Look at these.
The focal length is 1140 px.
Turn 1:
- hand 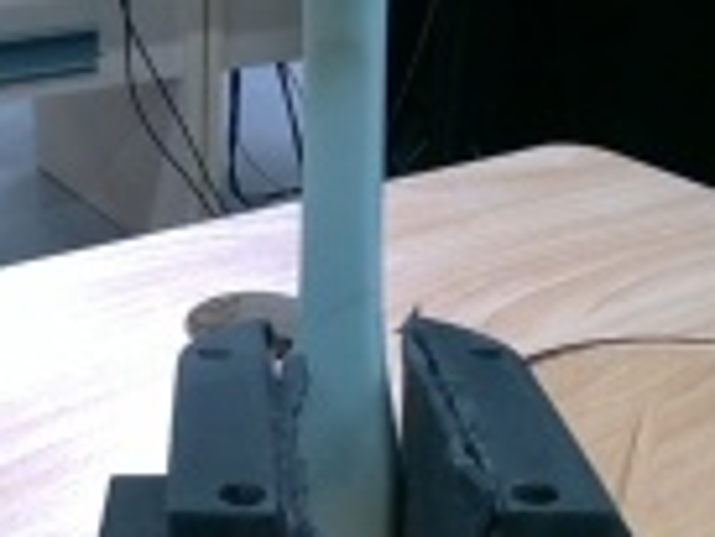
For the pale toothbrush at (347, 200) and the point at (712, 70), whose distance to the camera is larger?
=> point at (712, 70)
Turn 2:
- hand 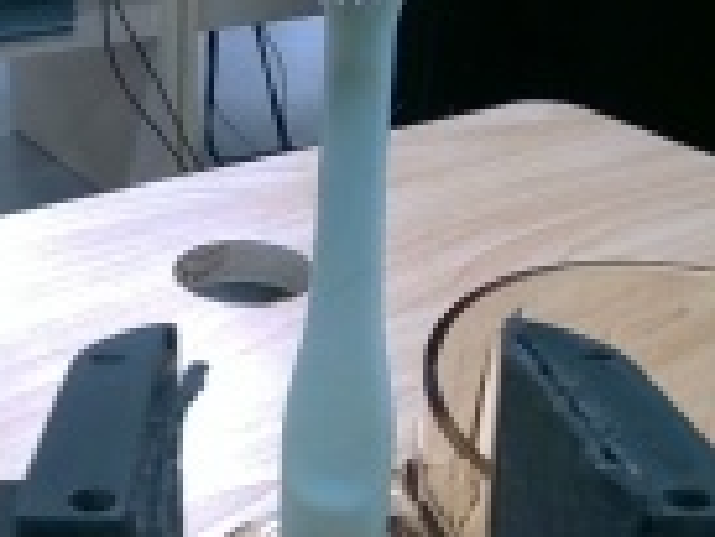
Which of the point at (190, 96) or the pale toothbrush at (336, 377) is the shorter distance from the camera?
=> pale toothbrush at (336, 377)
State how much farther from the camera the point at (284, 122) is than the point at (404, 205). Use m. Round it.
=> 1.5
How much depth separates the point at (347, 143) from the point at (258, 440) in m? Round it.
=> 0.2
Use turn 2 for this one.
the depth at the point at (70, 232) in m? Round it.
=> 0.4
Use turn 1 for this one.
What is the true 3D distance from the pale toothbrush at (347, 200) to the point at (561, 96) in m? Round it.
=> 1.5
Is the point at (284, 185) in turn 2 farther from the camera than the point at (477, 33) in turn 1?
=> no
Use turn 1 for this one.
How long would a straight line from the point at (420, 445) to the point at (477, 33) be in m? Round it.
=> 1.4
